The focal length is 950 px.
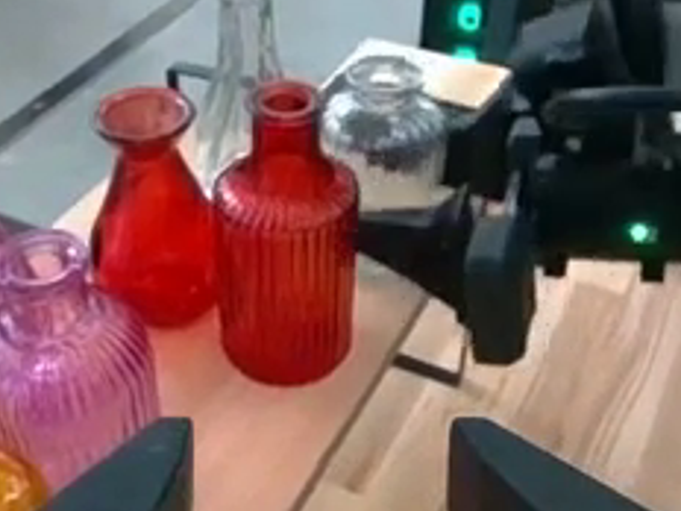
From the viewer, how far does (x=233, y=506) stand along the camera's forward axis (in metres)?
0.36

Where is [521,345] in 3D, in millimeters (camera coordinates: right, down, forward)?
(71, 36, 386)

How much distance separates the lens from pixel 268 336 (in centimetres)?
39.9

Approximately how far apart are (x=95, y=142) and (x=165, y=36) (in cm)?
59.3

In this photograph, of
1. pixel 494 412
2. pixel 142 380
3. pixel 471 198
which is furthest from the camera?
pixel 494 412

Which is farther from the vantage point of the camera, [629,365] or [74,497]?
[629,365]

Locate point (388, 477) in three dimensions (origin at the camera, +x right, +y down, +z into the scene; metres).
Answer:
(0.027, 0.130, 0.559)

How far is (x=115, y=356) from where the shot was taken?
0.30 metres

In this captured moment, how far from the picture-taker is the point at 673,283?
0.70 metres

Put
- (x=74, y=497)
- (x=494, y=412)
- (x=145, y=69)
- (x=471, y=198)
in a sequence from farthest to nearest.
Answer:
(x=145, y=69) > (x=494, y=412) > (x=471, y=198) > (x=74, y=497)

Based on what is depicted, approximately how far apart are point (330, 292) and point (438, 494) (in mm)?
208

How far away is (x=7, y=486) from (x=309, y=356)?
0.594ft

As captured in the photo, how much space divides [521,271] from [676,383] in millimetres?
298

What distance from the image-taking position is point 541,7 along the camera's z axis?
2.34m

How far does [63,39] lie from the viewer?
2.84 m

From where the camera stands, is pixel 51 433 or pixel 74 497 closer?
pixel 74 497

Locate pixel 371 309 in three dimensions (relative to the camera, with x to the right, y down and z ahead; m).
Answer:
(0.014, 0.026, 0.456)

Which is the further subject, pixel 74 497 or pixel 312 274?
pixel 312 274

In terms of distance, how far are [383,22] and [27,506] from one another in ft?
9.17

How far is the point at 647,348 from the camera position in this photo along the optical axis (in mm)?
649

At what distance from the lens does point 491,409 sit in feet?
1.98

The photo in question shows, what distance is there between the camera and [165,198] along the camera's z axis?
1.350 ft

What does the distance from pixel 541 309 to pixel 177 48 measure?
2.30 m
